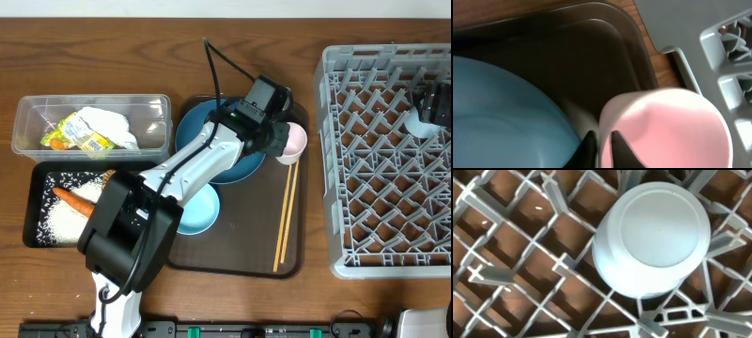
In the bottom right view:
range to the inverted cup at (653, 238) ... 19.3 cm
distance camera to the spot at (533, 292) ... 29.1 cm
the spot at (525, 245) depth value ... 29.9 cm
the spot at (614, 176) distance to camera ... 30.0 cm
